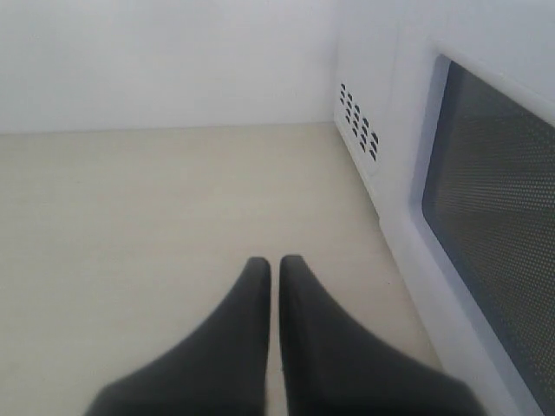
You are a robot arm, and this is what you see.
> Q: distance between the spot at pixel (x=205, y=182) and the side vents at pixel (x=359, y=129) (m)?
about 0.196 m
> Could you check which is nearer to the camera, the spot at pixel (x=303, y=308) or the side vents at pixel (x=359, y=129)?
the spot at pixel (x=303, y=308)
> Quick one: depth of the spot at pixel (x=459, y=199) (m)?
about 0.285 m
